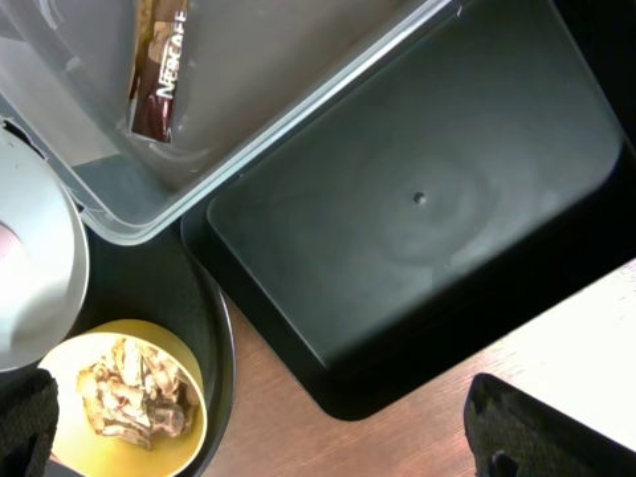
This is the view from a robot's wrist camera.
In the camera's picture, would you move the gripper up or down to point at the gold-brown wrapper at column 163, row 80?
A) up
B) down
=> A)
What's the left-right separation from the fingertips to the gold-brown wrapper at column 163, row 80?
A) left 5.5 cm
B) right 5.5 cm
=> A)
I need the approach-axis distance from the fingertips to the gold-brown wrapper at column 163, row 80.
A) 18.8 cm
B) 7.6 cm
C) 29.6 cm
D) 11.9 cm
=> A)
